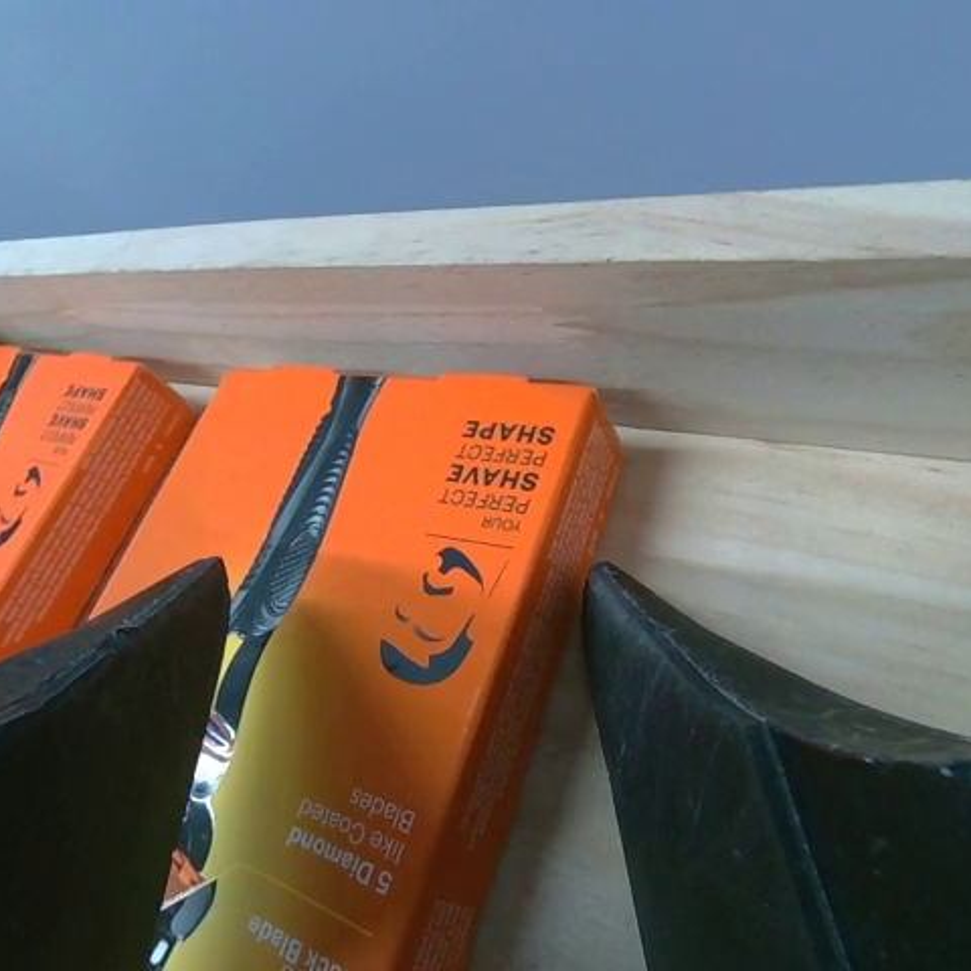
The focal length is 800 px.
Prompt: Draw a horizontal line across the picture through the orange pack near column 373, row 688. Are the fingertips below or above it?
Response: above

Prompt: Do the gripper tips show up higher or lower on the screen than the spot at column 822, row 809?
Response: higher

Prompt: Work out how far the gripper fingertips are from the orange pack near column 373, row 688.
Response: 0.8 inches

